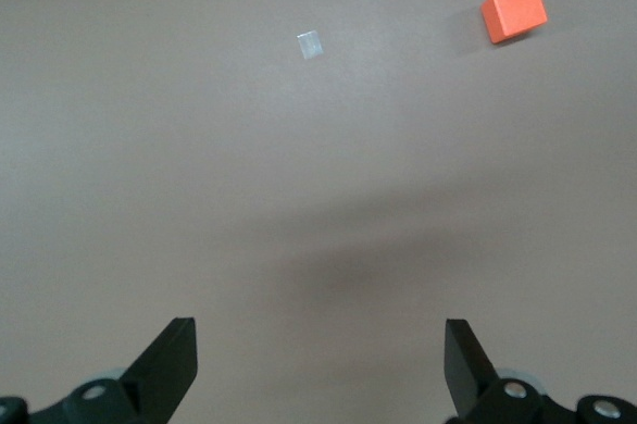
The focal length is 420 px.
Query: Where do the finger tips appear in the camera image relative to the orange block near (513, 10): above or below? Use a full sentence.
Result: In the camera image, the finger tips are below the orange block near (513, 10).
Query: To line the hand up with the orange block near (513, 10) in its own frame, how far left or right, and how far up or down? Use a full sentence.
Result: Aligning the claw with the orange block near (513, 10) in the gripper's own frame takes 19.0 cm right and 20.8 cm up.
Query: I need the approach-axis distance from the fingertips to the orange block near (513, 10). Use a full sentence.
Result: Projected onto the approach axis, the distance from the fingertips to the orange block near (513, 10) comes to 31.3 cm.
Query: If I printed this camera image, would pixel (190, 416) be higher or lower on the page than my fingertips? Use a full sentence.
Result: Pixel (190, 416) is lower in the camera image.
